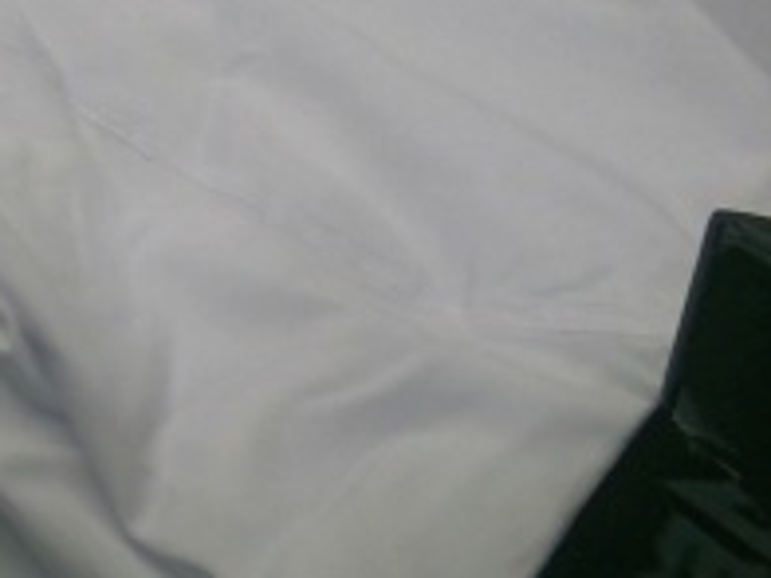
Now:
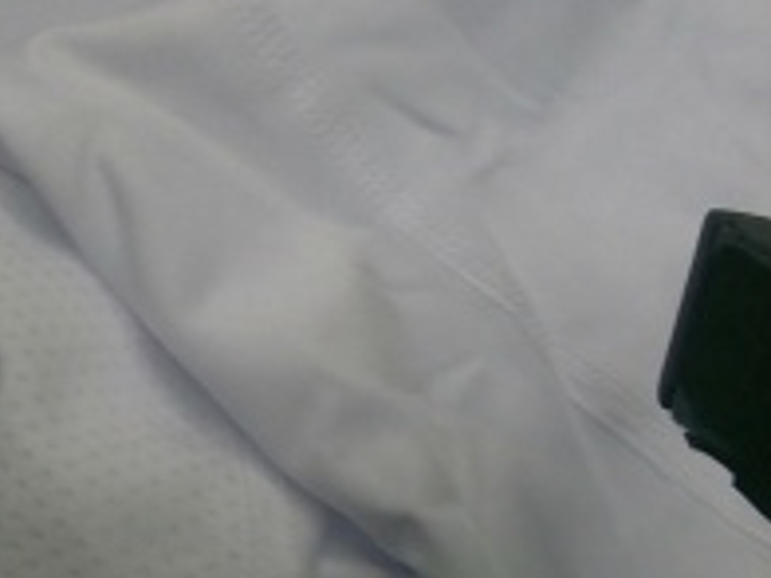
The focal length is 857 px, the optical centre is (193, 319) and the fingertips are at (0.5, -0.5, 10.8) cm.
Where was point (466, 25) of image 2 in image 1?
out of view
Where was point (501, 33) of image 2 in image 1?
out of view
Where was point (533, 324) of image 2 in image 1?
[43, 62]
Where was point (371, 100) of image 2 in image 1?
out of view
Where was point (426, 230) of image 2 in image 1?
out of view
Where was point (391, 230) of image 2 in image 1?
out of view
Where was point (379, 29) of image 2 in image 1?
out of view
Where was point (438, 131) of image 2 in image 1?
out of view
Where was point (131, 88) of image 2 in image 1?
out of view
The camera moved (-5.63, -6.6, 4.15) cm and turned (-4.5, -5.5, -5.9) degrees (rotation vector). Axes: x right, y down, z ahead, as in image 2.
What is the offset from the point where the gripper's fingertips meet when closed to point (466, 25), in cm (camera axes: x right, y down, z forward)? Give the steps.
Match in image 1: out of view, so can't triangulate
Depth: about 13.6 cm
Right of the camera = (x - centre x) * depth / focal length = (466 - 193) * 13.6 / 857 = 4.3 cm
Down from the camera = (y - centre y) * depth / focal length = (25 - 319) * 13.6 / 857 = -4.7 cm
From the fingertips = (right, down, depth) - fingertips = (4.3, -4.7, 13.6) - (0.5, -0.5, 10.8) = (3.8, -4.2, 2.8) cm
Would the fingertips close on that exact spot? no
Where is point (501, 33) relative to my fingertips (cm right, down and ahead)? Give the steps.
Match in image 1: out of view, so can't triangulate
Depth: about 14.0 cm
Right of the camera = (x - centre x) * depth / focal length = (501 - 193) * 14.0 / 857 = 5.0 cm
Down from the camera = (y - centre y) * depth / focal length = (33 - 319) * 14.0 / 857 = -4.7 cm
From the fingertips = (right, down, depth) - fingertips = (5.0, -4.7, 14.0) - (0.5, -0.5, 10.8) = (4.5, -4.2, 3.2) cm
Would the fingertips close on that exact spot? no
